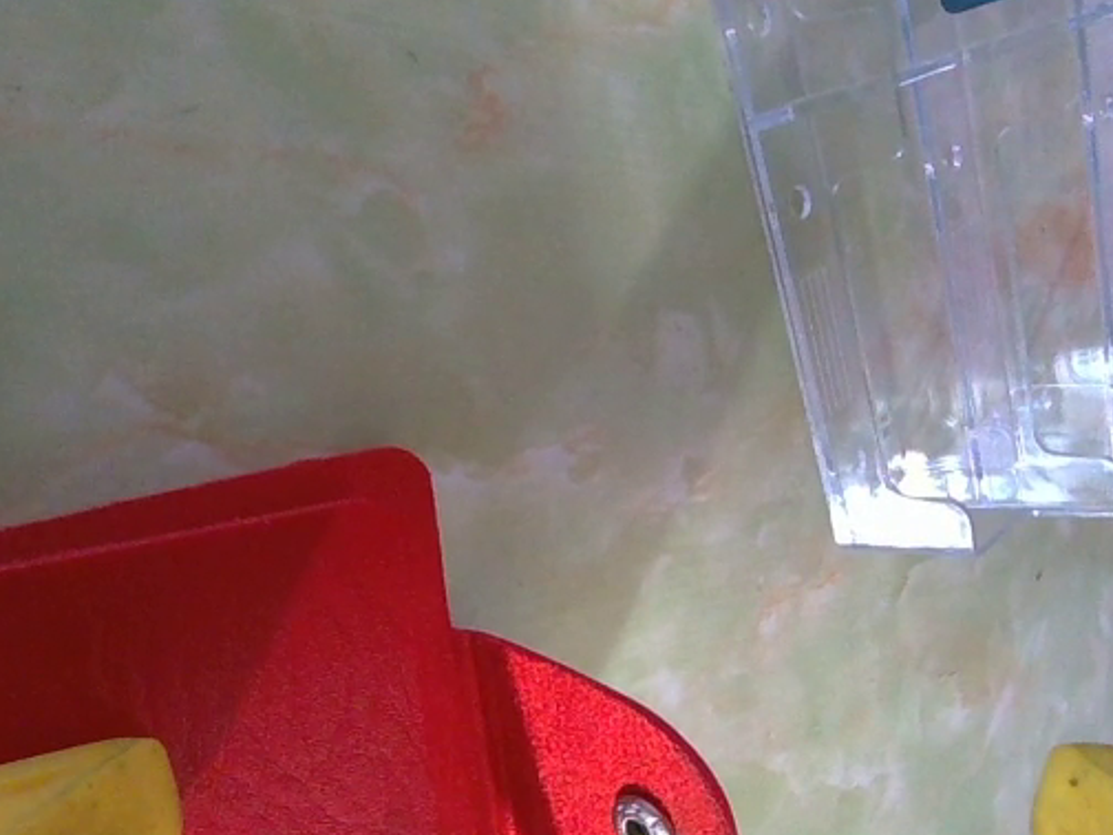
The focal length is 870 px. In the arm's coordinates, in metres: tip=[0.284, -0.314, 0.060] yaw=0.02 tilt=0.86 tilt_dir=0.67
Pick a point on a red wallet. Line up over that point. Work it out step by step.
Red wallet: pixel (394, 754)
Spot straight below the gripper: (442, 670)
Gap right in the image: about -0.008 m
Gap up in the image: about -0.009 m
Image right, in the arm's axes = (cos(yaw), sin(yaw)) = (cos(0.02), sin(0.02)) = (1.000, 0.020)
Image up, in the arm's axes = (-sin(yaw), cos(yaw)) = (-0.020, 1.000)
Move = gap right * image right + gap up * image up = -0.008 * (1.000, 0.020) + (-0.009) * (-0.020, 1.000) = (-0.008, -0.009) m
Target = tip + move = (0.284, -0.314) + (-0.008, -0.009) = (0.276, -0.323) m
Distance to move = sqrt((-0.008)^2 + (-0.009)^2) = 0.012 m
Lined up before moving (within 0.02 m)? 0.012 < 0.02, so yes
